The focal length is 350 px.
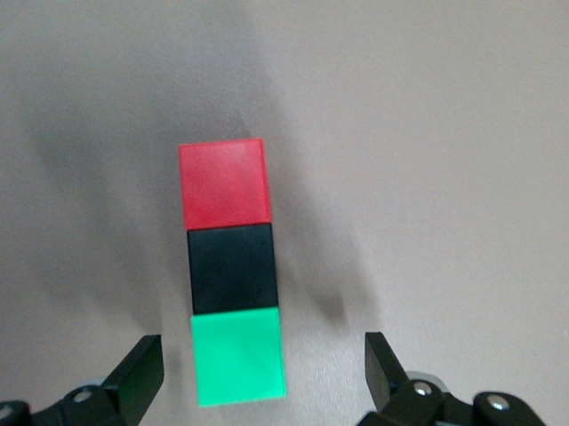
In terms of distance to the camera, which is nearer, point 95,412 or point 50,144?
point 95,412

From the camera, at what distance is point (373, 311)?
0.17m

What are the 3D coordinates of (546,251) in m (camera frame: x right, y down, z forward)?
(0.136, 0.020, 0.179)

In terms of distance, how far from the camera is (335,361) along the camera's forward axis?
0.555ft

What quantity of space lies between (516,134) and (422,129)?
0.05 m

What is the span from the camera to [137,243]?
0.549ft

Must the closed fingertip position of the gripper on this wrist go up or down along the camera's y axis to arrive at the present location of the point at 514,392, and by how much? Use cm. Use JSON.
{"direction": "down", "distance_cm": 3.1}

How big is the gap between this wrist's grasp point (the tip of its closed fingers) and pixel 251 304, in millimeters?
46

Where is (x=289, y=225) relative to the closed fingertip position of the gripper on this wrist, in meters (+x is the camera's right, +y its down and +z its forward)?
(0.012, -0.054, 0.008)

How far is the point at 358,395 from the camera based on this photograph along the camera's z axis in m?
0.17

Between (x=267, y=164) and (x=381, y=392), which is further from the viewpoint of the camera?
(x=267, y=164)

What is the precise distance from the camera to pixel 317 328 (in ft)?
0.56

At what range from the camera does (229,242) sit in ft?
0.42

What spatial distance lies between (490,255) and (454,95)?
86 millimetres

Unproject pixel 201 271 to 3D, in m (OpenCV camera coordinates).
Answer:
(-0.031, 0.021, 0.126)

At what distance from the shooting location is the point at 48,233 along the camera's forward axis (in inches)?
6.51

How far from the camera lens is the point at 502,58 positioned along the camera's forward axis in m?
0.18

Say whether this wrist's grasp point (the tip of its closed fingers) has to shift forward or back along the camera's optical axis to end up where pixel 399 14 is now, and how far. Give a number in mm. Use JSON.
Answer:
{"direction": "forward", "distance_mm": 19}

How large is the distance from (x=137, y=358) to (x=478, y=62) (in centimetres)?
21.6

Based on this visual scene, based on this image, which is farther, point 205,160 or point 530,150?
point 530,150

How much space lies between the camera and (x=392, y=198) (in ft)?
0.58

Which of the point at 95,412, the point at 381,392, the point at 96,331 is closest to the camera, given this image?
the point at 95,412

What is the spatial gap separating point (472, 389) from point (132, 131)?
0.21 metres

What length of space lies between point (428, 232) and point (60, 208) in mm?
184

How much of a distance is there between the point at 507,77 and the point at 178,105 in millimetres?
175

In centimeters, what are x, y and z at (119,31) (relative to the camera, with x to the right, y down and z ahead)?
(-8.5, -9.3, 17.4)

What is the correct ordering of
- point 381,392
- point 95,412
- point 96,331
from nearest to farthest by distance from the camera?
1. point 95,412
2. point 381,392
3. point 96,331
